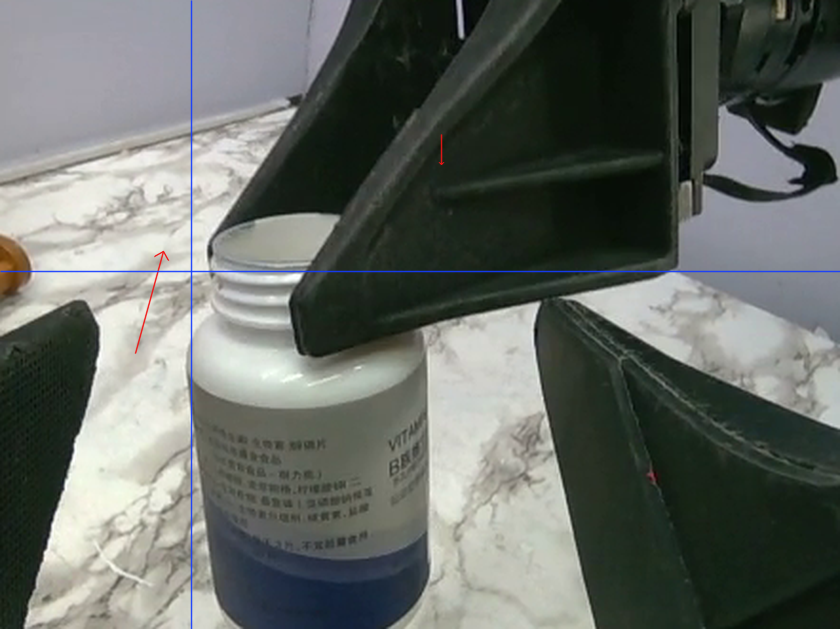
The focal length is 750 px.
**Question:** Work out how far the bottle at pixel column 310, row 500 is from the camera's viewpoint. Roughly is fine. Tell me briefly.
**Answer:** That's 6 in.

